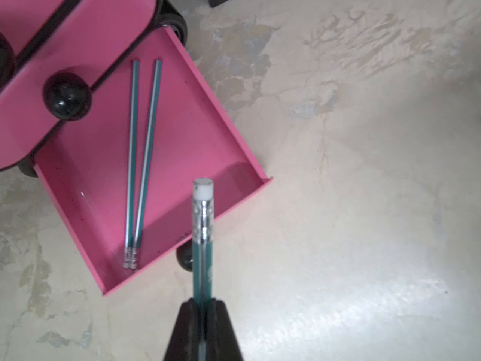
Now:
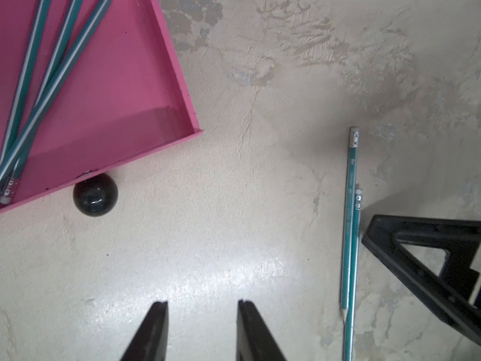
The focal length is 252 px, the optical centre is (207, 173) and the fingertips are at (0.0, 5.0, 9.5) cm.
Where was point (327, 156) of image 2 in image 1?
[437, 161]
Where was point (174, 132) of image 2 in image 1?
[248, 184]
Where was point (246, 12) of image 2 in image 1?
[293, 50]
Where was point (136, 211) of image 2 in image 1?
[230, 260]
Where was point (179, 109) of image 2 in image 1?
[247, 163]
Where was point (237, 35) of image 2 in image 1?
[289, 73]
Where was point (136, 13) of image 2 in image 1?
[195, 96]
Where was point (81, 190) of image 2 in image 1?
[181, 251]
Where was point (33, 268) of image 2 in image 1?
[160, 316]
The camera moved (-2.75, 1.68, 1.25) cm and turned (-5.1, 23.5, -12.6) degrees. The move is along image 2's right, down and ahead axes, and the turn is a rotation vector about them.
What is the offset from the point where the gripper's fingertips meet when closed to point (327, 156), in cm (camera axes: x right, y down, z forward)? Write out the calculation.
In image 1: (437, 161)
Lens distortion: small
Corrected for the turn = (437, 161) rotated by (5.1, -23.5, 12.6) degrees = (294, 173)
Shift in x = 294 - 327 = -33 px
Pixels from centre = 294 - 207 = 87 px
Depth = (focal length * move right - pixels from centre * move ahead) / shift = (252 * (-2.75) - 87 * 1.25) / (-33) = (-693 - 108.75) / (-33) = -801.75 / (-33) = 24.3 cm
Right of the camera = (x - centre x) * depth / focal length = (327 - 207) * 24.3 / 252 = 11.6 cm
Down from the camera = (y - centre y) * depth / focal length = (156 - 173) * 24.3 / 252 = -1.6 cm
From the fingertips = (right, down, depth) - fingertips = (11.6, -1.6, 24.3) - (0.0, 5.0, 9.5) = (11.6, -6.6, 14.8) cm
Between the fingers? no
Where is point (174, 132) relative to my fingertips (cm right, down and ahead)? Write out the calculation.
In image 1: (248, 184)
Lens distortion: small
Corrected for the turn = (248, 184) rotated by (5.1, -23.5, 12.6) degrees = (143, 159)
Shift in x = 143 - 174 = -31 px
Pixels from centre = 143 - 207 = -64 px
Depth = (focal length * move right - pixels from centre * move ahead) / shift = (252 * (-2.75) - (-64) * 1.25) / (-31) = (-693 - (-80)) / (-31) = -613 / (-31) = 19.8 cm
Right of the camera ≈ -2.6 cm
Down from the camera ≈ -3.0 cm
From the fingertips = (right, down, depth) - fingertips = (-2.6, -3.0, 19.8) - (0.0, 5.0, 9.5) = (-2.6, -8.0, 10.3) cm
Between the fingers? no
